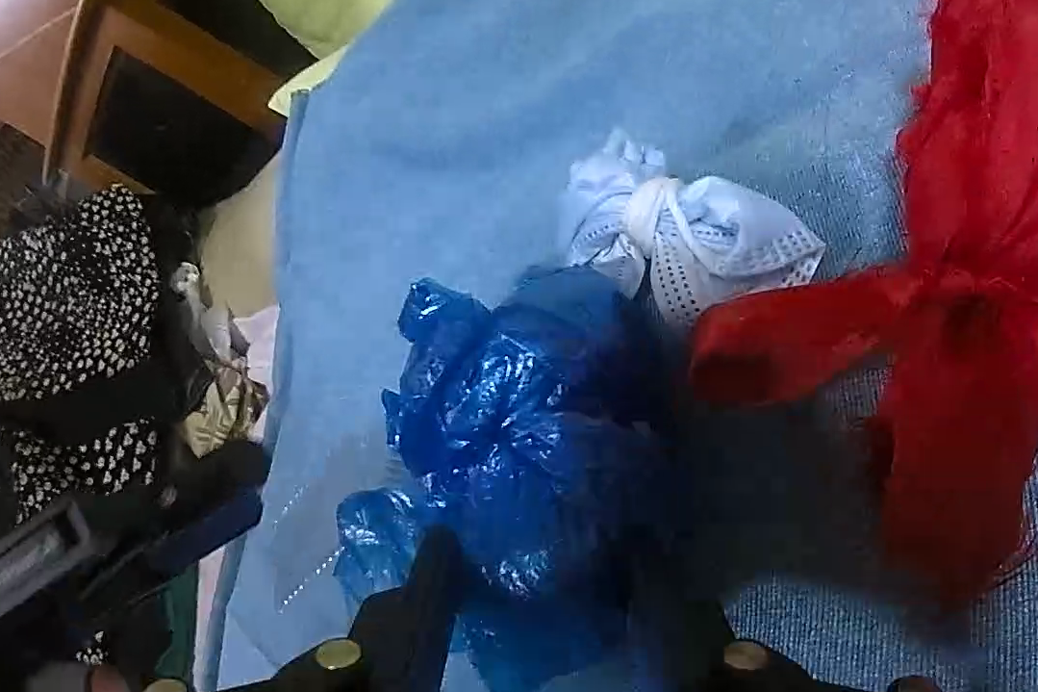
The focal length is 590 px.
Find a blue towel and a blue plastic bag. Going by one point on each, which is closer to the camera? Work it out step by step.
Blue towel: at (751, 35), depth ~ 19.4 cm
Blue plastic bag: at (526, 413), depth ~ 12.0 cm
Depths: 12.0 < 19.4
Closer to the camera: blue plastic bag
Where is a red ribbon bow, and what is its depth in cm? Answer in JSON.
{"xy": [1002, 287], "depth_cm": 7.5}
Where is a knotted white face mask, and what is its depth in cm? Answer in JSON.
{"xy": [714, 239], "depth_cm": 13.0}
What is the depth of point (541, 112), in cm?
28.7
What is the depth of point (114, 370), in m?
0.508
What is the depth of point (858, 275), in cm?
10.0
